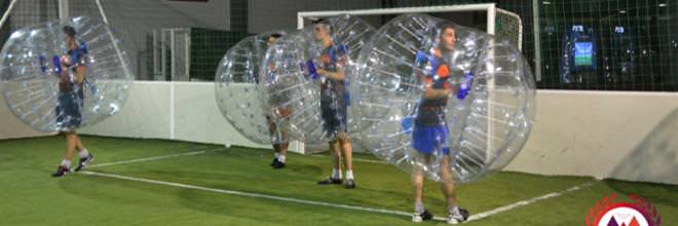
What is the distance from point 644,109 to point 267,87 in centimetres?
463

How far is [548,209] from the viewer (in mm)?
7965

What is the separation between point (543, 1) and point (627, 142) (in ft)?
18.5

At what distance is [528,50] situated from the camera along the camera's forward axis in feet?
48.1

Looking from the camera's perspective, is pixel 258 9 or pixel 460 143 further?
pixel 258 9

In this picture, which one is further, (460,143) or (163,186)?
(163,186)

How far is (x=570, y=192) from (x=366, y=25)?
9.74ft

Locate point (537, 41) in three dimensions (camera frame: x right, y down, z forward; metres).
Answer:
(3.13, -1.12, 12.59)

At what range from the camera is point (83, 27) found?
32.0 feet

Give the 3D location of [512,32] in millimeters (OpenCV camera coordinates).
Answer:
(2418, -1126, 11188)

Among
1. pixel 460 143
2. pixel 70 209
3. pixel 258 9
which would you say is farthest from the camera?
pixel 258 9

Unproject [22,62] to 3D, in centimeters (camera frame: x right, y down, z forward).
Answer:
(-385, -62, 972)

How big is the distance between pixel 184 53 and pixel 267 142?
8.38 metres

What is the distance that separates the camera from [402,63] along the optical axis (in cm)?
661

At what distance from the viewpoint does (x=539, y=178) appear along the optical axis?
1006cm

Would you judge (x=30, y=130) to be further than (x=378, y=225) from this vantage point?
Yes

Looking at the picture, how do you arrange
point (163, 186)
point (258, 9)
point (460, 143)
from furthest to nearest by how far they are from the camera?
point (258, 9)
point (163, 186)
point (460, 143)

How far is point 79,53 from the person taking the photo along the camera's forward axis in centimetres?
940

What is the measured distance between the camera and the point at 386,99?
6.66m

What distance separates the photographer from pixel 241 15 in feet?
70.3

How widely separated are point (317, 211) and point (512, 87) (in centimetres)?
232

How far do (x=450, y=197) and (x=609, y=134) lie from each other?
12.4ft

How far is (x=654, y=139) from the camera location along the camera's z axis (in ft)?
31.5
